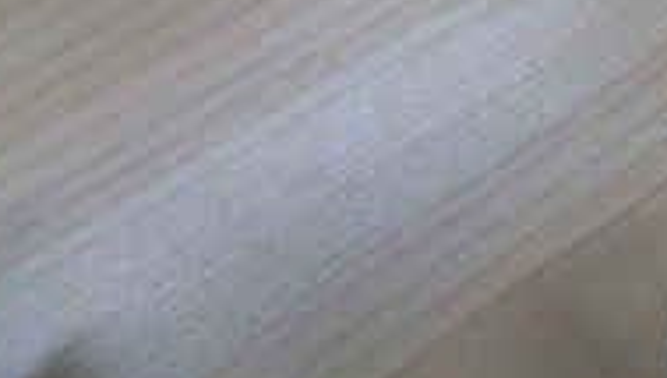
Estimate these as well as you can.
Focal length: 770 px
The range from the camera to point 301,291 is 4.4 inches.
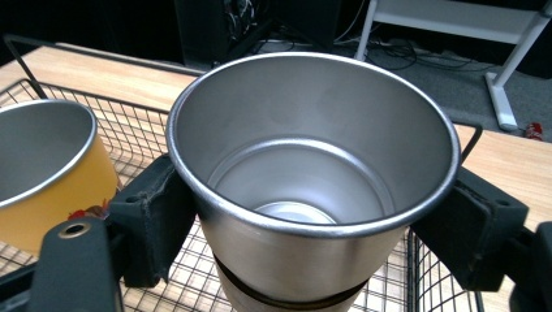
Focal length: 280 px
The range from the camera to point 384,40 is 73.7 inches.
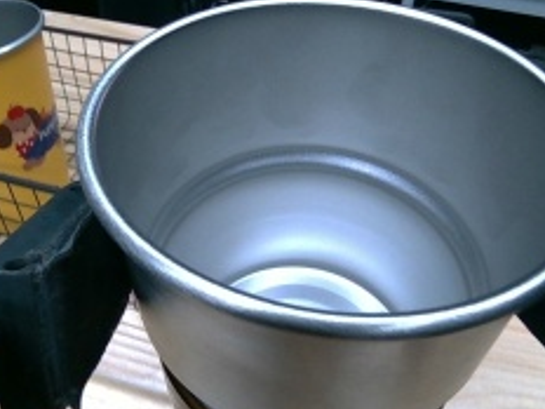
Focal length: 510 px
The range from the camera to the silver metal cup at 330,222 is 5.1 inches.
